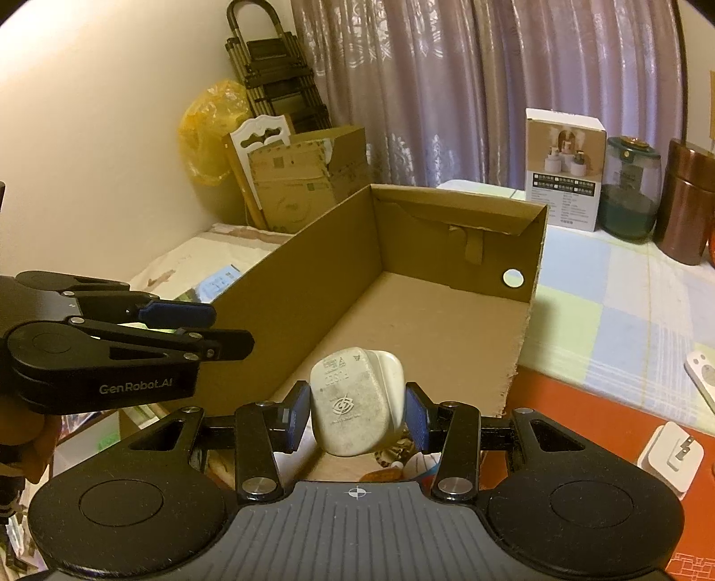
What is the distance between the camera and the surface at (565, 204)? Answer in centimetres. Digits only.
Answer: 45.4
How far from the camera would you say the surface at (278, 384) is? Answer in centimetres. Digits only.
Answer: 32.9
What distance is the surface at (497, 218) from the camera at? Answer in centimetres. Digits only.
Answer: 31.7
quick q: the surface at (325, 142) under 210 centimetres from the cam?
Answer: yes
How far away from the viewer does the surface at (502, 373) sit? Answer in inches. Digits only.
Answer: 11.8
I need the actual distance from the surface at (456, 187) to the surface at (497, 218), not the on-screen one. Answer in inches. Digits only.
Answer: 14.9
